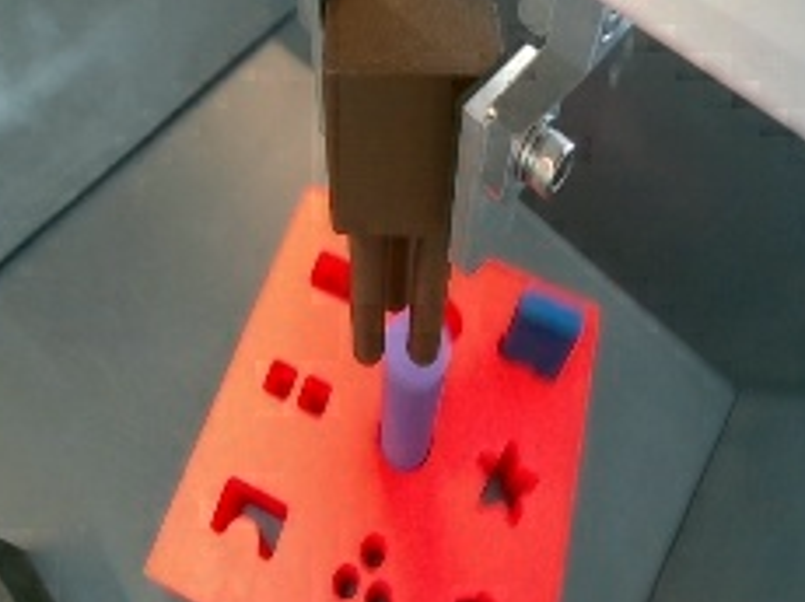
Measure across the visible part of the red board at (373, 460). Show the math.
Actual size ~ 22.7 cm
Edge pixels: (220, 397), (565, 541)
Size in pixels = sqrt((565 - 220)**2 + (541 - 397)**2) = 374 px
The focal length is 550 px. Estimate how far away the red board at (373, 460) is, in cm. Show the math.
Depth = focal length * actual size / size in pixels = 550 * 22.7 / 374 = 33.4 cm
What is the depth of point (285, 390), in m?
0.380
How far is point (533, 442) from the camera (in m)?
0.351
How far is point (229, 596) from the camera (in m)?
0.311
